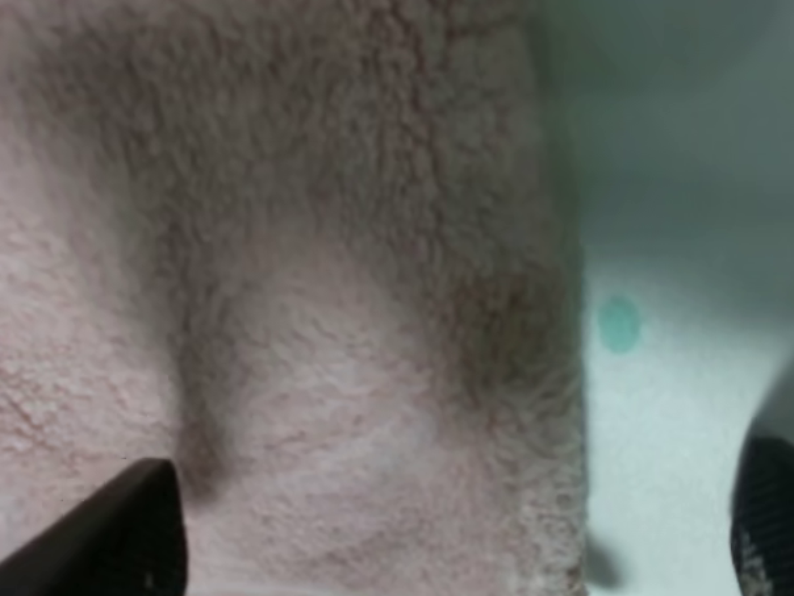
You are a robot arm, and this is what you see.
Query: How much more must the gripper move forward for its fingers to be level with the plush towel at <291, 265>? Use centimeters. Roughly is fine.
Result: about 2 cm
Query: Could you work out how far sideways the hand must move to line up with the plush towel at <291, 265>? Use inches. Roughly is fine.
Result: left 1 in
